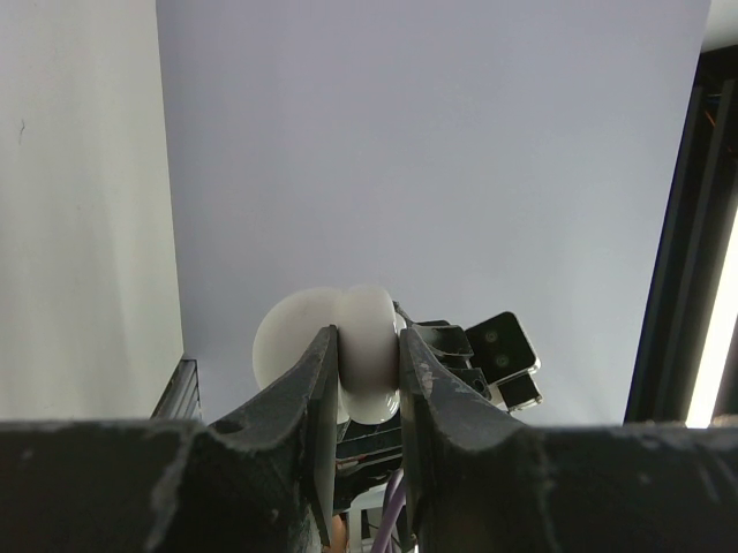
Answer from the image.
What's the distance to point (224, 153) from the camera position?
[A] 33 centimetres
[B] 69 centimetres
[B] 69 centimetres

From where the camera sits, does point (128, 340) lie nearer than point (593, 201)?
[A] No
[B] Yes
[B] Yes

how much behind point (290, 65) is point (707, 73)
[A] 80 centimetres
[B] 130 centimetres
[B] 130 centimetres

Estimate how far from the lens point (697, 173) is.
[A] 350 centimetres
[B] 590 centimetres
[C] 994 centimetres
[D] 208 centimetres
[D] 208 centimetres

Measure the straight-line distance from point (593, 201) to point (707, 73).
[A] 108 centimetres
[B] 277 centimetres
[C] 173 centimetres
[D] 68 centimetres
[C] 173 centimetres

